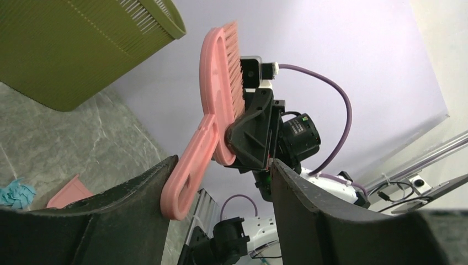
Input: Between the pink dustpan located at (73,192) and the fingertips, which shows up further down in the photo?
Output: the pink dustpan located at (73,192)
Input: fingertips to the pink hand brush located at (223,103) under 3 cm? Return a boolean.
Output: false
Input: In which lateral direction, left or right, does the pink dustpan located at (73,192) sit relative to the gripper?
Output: left
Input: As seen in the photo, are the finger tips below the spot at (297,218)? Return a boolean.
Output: false
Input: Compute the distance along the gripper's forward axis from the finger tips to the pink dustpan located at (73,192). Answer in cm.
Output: 9.5 cm
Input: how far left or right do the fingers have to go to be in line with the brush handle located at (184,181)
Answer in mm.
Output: left by 19 mm
